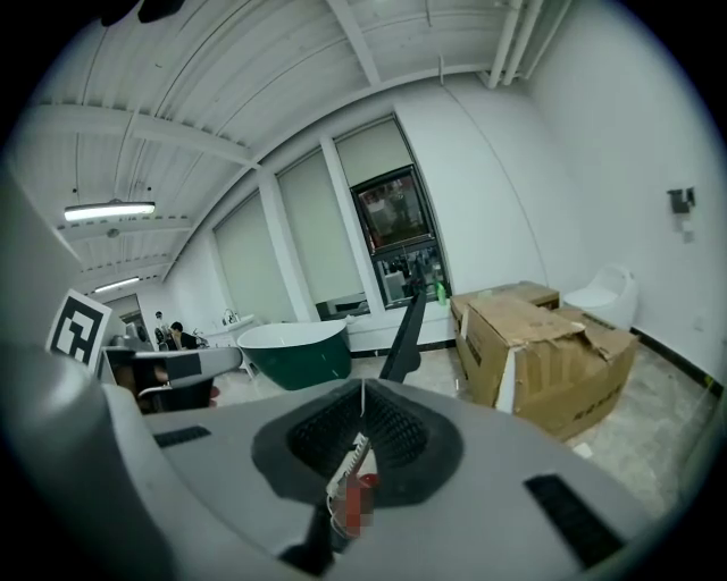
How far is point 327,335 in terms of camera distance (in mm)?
1712

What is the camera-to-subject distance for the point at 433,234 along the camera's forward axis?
5.356 ft

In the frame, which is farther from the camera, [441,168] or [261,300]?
[261,300]

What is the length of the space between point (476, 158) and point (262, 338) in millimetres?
2834

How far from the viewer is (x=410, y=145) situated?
132.2 cm

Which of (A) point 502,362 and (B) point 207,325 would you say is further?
(B) point 207,325

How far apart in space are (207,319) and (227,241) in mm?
1722

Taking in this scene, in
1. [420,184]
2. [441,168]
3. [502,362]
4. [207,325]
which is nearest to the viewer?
[502,362]

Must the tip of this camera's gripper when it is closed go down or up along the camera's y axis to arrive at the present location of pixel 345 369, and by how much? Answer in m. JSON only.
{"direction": "down", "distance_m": 0.688}

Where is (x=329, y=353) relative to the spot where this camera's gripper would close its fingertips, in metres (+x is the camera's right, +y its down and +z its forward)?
(-0.303, 0.485, 1.358)

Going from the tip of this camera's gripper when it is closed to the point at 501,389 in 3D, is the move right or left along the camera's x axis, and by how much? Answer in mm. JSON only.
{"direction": "right", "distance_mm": 458}

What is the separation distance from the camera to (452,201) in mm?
1272

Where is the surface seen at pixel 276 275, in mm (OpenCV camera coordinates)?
(-1193, -245, 2165)

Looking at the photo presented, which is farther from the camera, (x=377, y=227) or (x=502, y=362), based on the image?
(x=377, y=227)

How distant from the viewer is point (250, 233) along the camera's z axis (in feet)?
7.181

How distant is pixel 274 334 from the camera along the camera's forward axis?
6.140ft

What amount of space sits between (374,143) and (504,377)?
2.205 meters

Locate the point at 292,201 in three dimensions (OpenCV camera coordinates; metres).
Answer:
(-0.907, -1.156, 1.911)

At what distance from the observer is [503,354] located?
430mm

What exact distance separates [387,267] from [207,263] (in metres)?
3.190

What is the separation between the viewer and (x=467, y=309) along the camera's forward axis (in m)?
0.843

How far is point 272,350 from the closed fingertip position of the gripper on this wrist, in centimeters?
157.1

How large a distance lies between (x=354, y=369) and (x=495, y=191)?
2151 mm

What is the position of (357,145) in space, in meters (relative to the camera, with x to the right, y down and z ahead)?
(-0.084, -1.644, 1.561)

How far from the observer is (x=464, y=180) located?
1.197 m

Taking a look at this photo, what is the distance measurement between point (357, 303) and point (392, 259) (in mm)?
869

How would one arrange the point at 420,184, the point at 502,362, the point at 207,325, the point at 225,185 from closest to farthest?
1. the point at 502,362
2. the point at 420,184
3. the point at 225,185
4. the point at 207,325
